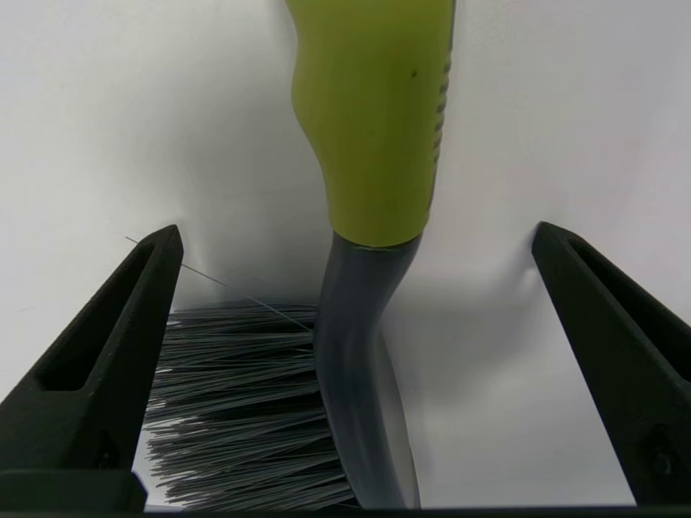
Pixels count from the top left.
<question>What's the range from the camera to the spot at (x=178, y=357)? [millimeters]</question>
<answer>It's roughly 134 mm from the lens.</answer>
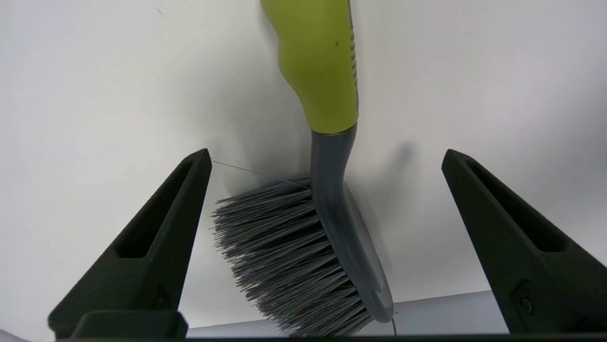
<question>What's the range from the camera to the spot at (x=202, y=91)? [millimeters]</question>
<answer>It's roughly 141 mm from the lens.</answer>
